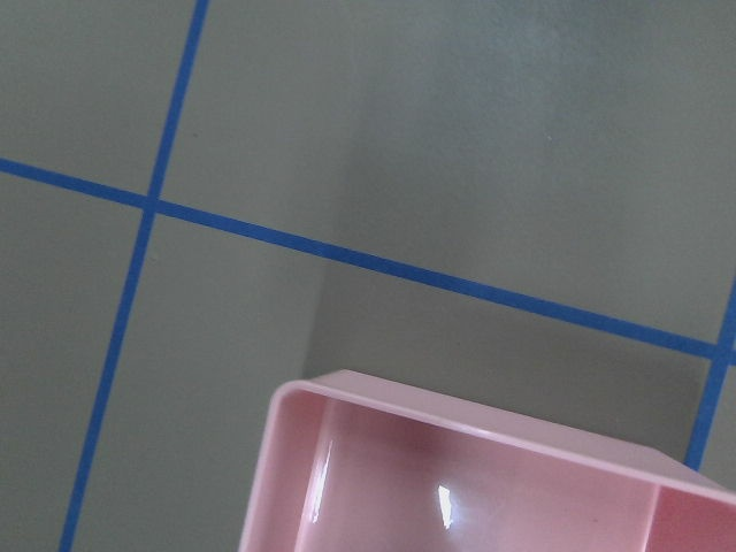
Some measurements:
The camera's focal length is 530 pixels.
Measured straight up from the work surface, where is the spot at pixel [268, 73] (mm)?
approx. 0 mm
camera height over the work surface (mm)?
approx. 368 mm
